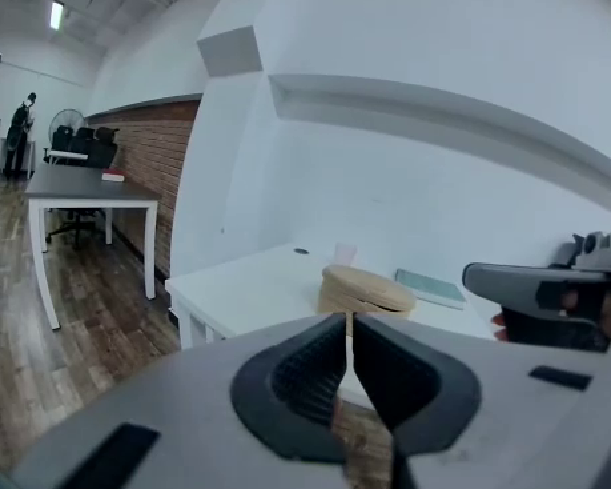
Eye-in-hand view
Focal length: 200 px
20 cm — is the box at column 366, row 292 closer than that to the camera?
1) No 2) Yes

1)

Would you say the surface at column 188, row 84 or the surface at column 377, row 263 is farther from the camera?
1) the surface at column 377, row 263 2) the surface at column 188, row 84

2)

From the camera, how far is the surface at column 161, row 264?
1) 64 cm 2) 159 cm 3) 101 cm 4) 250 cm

2)

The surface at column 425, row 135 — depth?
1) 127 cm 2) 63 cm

2)

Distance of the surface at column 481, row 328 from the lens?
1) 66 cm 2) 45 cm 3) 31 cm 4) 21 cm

2)

